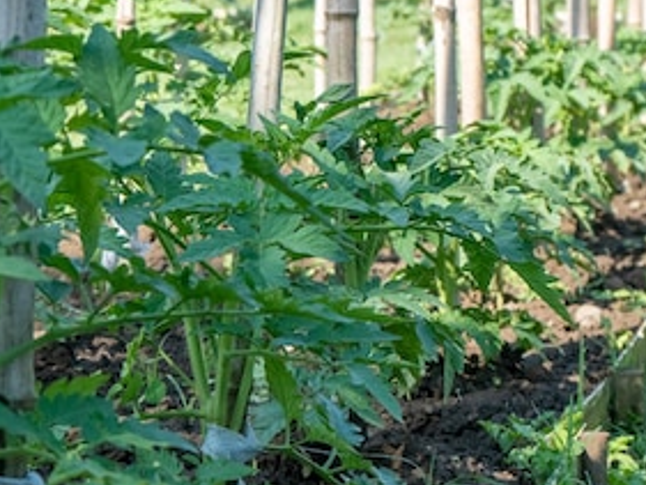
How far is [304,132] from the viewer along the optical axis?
291cm

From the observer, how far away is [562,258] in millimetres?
3127

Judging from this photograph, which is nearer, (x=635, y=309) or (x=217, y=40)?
(x=635, y=309)

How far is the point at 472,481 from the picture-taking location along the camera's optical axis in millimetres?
3534

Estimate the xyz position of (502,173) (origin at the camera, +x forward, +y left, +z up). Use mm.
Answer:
(3788, -341, 131)

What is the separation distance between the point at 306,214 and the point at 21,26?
0.46 meters

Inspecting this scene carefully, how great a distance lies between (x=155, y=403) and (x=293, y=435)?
0.24m

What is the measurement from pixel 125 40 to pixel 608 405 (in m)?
2.28

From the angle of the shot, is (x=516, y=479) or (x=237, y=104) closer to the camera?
(x=516, y=479)

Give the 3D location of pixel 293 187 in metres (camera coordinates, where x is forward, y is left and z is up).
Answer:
(2.39, 0.04, 0.07)

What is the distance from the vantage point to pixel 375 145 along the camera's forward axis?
10.7ft

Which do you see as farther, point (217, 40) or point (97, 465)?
point (217, 40)

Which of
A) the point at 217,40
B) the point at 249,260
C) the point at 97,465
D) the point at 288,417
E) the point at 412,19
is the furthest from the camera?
the point at 412,19

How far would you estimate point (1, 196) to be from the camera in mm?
2154

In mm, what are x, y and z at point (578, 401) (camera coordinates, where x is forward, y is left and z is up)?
(3932, -501, -312)

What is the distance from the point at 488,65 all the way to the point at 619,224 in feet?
3.68

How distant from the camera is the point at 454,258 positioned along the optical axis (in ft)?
12.9

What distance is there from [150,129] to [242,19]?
6224 millimetres

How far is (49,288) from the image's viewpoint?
236cm

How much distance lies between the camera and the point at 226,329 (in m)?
2.42

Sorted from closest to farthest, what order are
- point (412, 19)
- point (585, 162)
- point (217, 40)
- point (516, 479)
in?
point (516, 479), point (585, 162), point (217, 40), point (412, 19)

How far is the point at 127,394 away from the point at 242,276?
0.46m

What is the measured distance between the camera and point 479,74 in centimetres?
483
